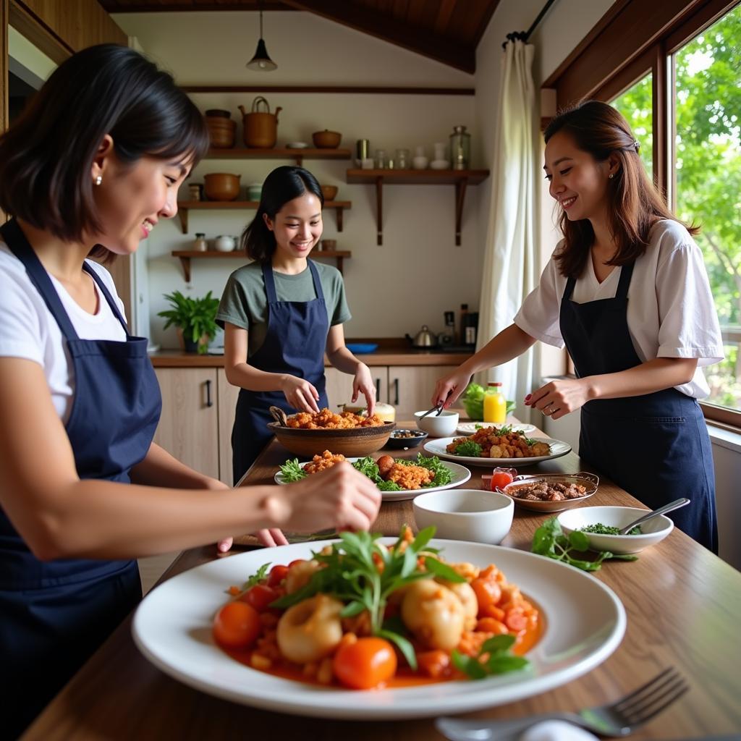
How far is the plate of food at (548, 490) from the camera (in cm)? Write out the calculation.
Opposite edges: (499, 490), (598, 485)
Actual size ≈ 19.0 cm
Size in the image = √((598 - 499)² + (490 - 485)²) = 99 px
Focal length ≈ 720 px
Distance = focal length × actual size / size in the image = 720 × 19.0 / 99 = 138.2 cm
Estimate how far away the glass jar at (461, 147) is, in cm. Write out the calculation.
Opposite edges: (460, 125), (460, 170)
Actual size ≈ 30.4 cm
Size in the image = 170 - 125 = 45 px
Distance = focal length × actual size / size in the image = 720 × 30.4 / 45 = 486.4 cm
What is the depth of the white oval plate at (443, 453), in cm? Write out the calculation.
Opposite edges: (423, 449), (565, 455)
Actual size ≈ 34.7 cm
Size in the image = √((565 - 423)² + (455 - 449)²) = 142 px
Distance = focal length × actual size / size in the image = 720 × 34.7 / 142 = 175.9 cm
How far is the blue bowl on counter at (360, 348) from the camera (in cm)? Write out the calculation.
Opposite edges: (347, 348), (377, 348)
Actual size ≈ 19.9 cm
Size in the image = 377 - 347 = 30 px
Distance = focal length × actual size / size in the image = 720 × 19.9 / 30 = 477.6 cm
